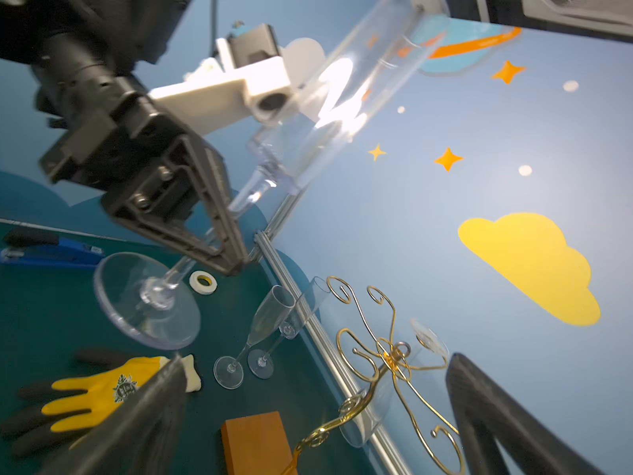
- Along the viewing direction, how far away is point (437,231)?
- Roughly 649 mm
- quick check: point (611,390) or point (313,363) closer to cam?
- Point (611,390)
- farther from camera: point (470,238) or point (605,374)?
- Point (470,238)
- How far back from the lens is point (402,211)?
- Roughly 714 mm
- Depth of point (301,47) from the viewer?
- Roughly 677 mm
